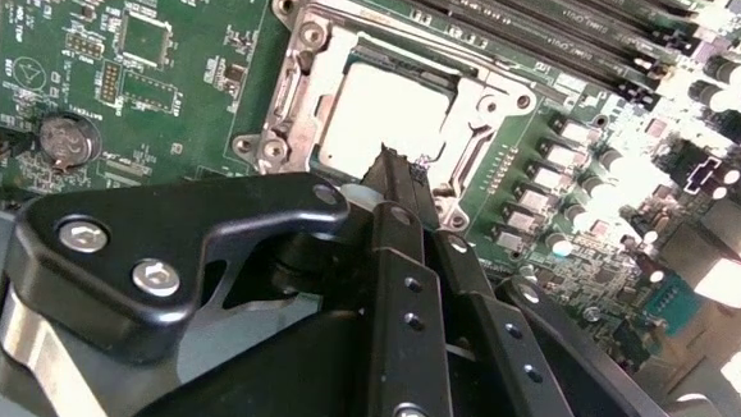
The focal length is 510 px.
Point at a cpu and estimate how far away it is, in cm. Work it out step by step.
Location: (379, 115)
Edge pixels: (333, 108), (436, 149)
Apparent span = √((436 − 333)² + (149 − 108)²) = 111 px
True span ≈ 4.2 cm
Distance = focal length × true span ÷ apparent span = 510 × 4.2 ÷ 111 = 19.3 cm
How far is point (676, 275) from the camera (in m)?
0.23
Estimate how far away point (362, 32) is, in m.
0.18
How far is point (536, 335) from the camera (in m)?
0.11
